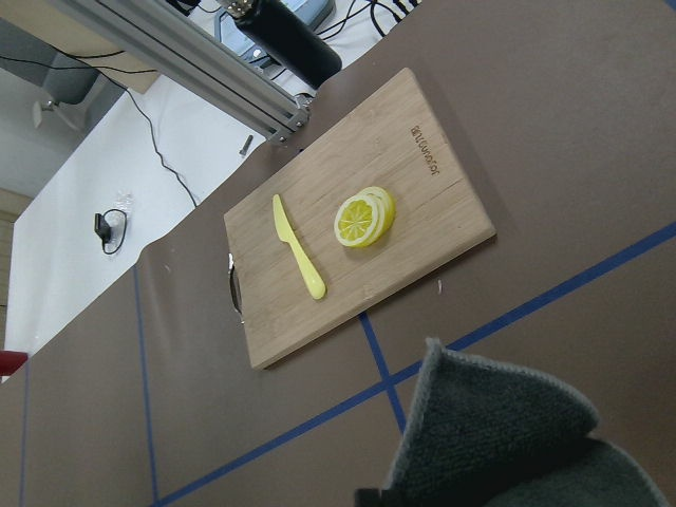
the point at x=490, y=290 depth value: 0.45 m.
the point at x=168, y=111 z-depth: 1.16 m.
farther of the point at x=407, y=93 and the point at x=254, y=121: The point at x=254, y=121.
